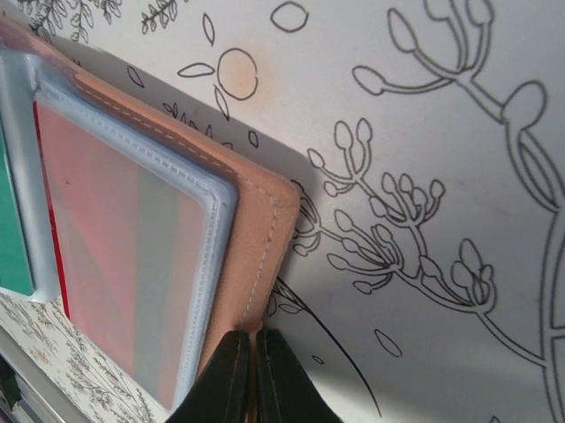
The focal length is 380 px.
The distance between the lens and pixel (501, 340) is 0.063 m.
The estimated distance from pixel (446, 69) to pixel (501, 340) is 0.044 m.
Between pixel (408, 320) and pixel (37, 330), the one lying at greater depth is pixel (37, 330).
Pixel (365, 110) sits 0.059 m from the camera.
Seen from the camera, pixel (469, 338) lies at a depth of 0.066 m.
The distance separating pixel (37, 330) and pixel (365, 110) is roughly 0.227 m.
Measured point to point, pixel (271, 182) and pixel (469, 338) are 0.043 m apart.
Along the camera's viewing axis, pixel (271, 182) is 0.070 m out.
